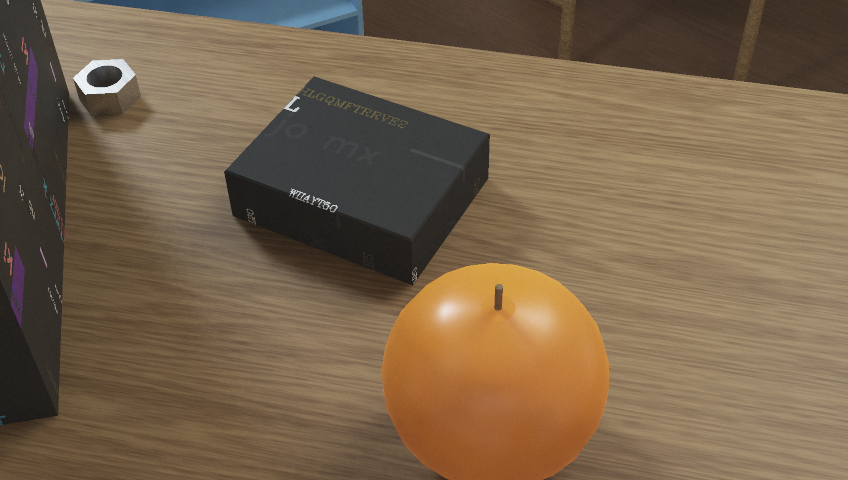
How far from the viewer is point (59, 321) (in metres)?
0.454

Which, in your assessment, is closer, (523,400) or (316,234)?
(523,400)

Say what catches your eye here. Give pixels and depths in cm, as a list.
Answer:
- nut (107,87): 53.9 cm

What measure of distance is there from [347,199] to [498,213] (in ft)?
0.234

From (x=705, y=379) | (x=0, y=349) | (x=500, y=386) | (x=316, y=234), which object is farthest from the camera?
(x=316, y=234)

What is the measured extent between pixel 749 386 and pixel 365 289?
155mm

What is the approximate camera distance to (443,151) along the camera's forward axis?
0.484 metres

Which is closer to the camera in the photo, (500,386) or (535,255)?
(500,386)

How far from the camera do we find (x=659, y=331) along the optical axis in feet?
1.478

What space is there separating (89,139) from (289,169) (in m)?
0.117

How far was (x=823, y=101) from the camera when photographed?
1.790 feet

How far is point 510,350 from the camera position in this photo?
0.358 m

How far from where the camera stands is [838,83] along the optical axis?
253.6cm

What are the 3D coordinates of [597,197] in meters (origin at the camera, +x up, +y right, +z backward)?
(0.019, 0.076, -0.503)

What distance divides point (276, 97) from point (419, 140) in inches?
3.89

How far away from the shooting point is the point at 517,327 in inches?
14.26

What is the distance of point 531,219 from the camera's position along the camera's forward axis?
0.494 metres

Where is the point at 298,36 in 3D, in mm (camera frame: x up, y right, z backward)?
(104, -64, -588)
